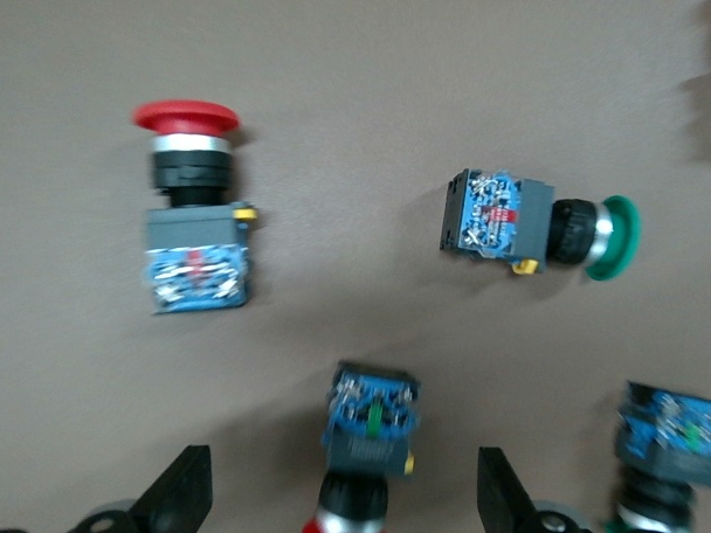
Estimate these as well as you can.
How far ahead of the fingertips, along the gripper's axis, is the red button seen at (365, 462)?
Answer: Counting only the direction the gripper points, the red button seen at (365, 462) is ahead of the jaw tips by 23 mm.
